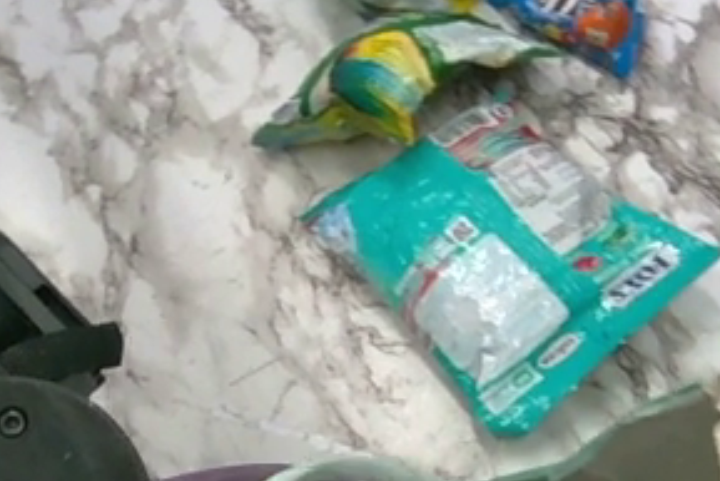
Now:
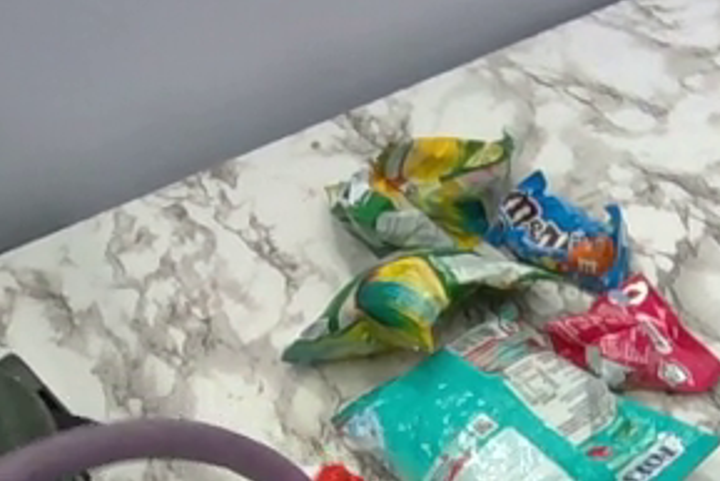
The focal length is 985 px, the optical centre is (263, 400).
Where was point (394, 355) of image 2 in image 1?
[374, 140]
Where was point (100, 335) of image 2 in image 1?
[56, 109]
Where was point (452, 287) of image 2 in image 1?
[438, 68]
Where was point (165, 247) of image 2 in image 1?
[127, 4]
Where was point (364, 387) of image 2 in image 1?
[340, 177]
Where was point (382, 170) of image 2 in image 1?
out of view
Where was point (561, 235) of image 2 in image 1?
out of view
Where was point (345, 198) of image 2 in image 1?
out of view
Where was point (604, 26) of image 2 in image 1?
out of view
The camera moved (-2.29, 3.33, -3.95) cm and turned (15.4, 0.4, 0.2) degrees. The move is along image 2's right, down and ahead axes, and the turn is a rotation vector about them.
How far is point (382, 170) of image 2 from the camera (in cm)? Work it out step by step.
In image 1: out of view, so can't triangulate
Estimated depth ≈ 65.5 cm
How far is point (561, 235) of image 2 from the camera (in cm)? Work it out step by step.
In image 1: out of view, so can't triangulate
Estimated depth ≈ 63.7 cm
